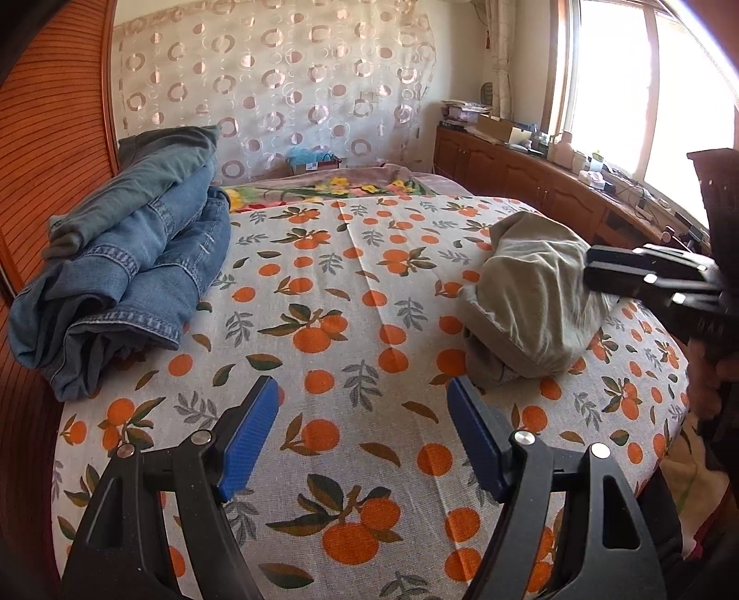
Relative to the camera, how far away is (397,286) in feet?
0.78

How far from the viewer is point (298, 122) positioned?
148.6 cm

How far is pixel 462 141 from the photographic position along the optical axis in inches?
62.58

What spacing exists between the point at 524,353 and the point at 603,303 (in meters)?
0.12

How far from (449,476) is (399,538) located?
1.66 inches

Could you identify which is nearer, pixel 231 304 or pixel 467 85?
pixel 231 304

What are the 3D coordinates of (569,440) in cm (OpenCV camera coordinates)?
(13.3, 8.3, 13.3)

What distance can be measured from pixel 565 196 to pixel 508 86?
107.5 centimetres

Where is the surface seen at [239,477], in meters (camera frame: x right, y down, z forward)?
(-0.035, 0.047, 0.066)

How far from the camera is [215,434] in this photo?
0.07 m

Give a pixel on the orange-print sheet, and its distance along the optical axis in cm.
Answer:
[370, 286], 23.4 cm

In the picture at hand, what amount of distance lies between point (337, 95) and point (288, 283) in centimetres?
180.8

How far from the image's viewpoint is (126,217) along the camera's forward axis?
14.4 cm

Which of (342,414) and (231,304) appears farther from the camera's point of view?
(231,304)

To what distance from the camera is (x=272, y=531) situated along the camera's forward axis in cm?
10.0

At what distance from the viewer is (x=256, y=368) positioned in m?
0.17

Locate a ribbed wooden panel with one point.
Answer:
(56,162)

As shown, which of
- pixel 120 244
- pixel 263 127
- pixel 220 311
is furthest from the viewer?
pixel 263 127

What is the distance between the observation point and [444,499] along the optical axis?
116mm
